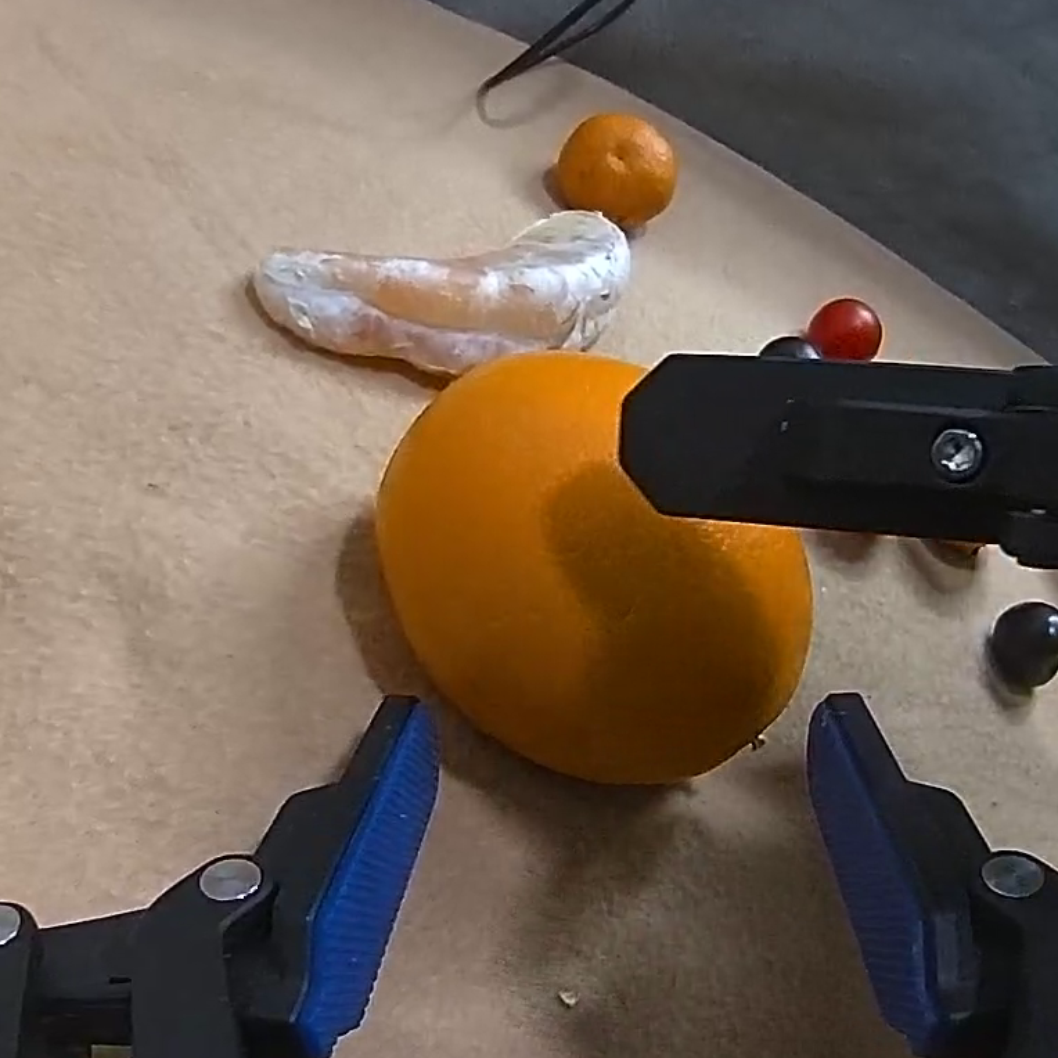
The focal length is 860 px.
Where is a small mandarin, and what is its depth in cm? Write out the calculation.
Pixel: (618, 166)
Opposite edges: (561, 147), (675, 190)
Apparent size = sqrt((675 - 561)^2 + (190 - 147)^2) = 122 px
Physical size ≈ 3.7 cm
Depth = focal length * physical size / apparent size = 860 * 3.7 / 122 = 26.1 cm
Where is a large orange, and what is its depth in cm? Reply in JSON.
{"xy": [594, 564], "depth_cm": 10.8}
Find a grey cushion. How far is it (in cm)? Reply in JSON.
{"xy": [852, 57], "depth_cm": 30.7}
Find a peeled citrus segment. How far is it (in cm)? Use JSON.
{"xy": [449, 305], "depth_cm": 17.0}
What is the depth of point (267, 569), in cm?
13.2
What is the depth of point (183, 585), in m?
0.122
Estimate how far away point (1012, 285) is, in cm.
37.8
